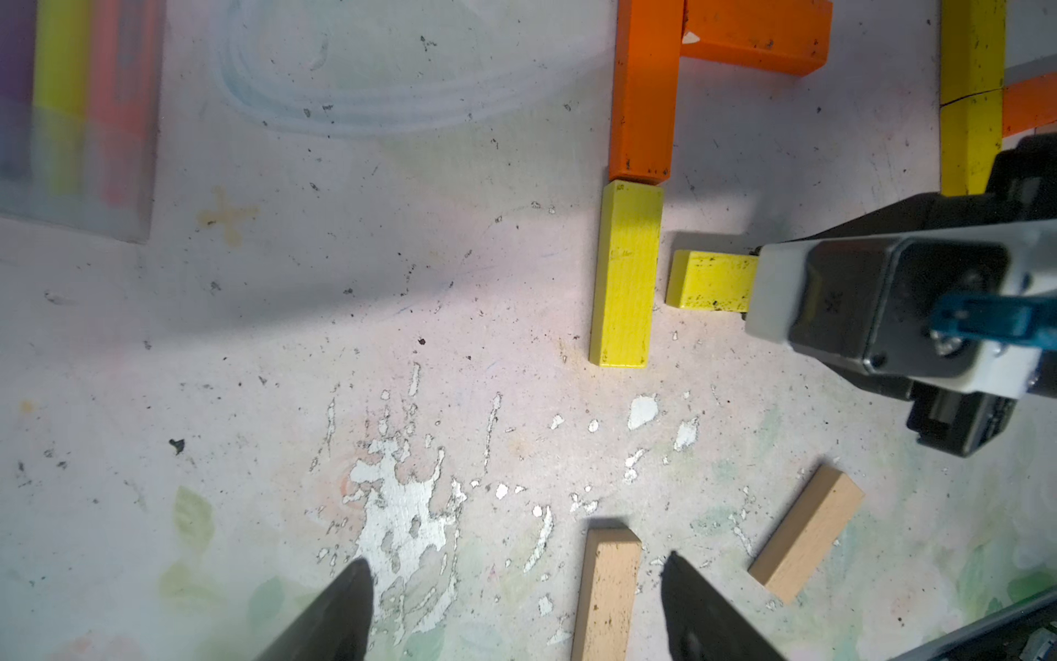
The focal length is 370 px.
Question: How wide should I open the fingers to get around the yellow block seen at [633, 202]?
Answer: 3.2 cm

